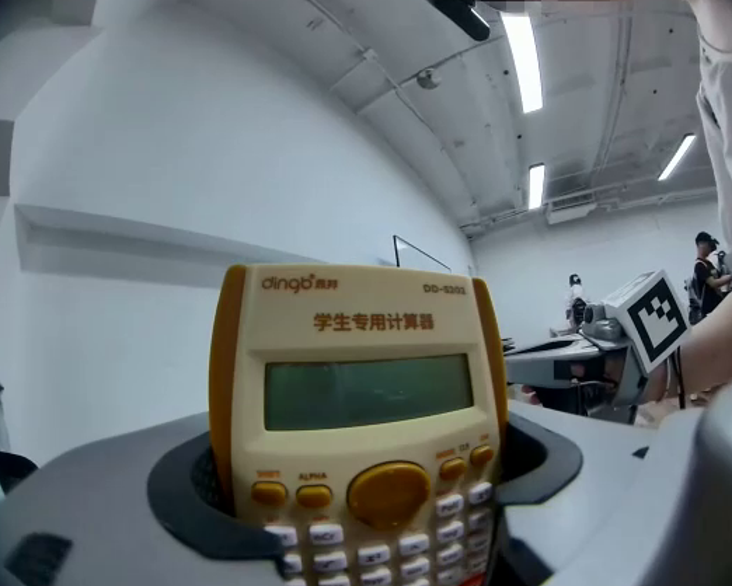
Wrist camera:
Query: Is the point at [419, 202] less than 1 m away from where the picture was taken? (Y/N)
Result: N
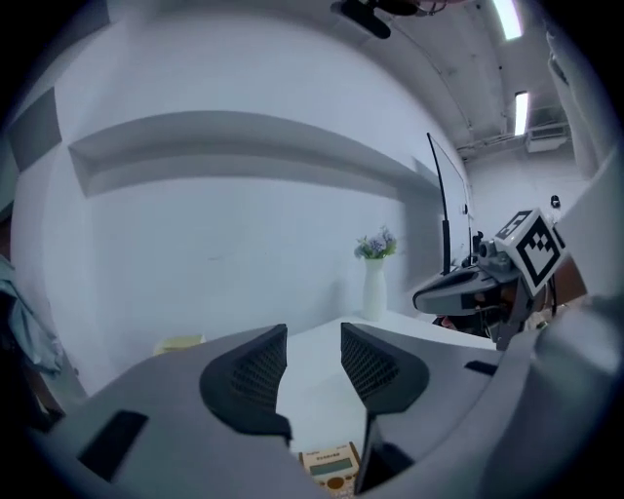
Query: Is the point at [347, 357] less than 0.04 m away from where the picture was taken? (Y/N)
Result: N
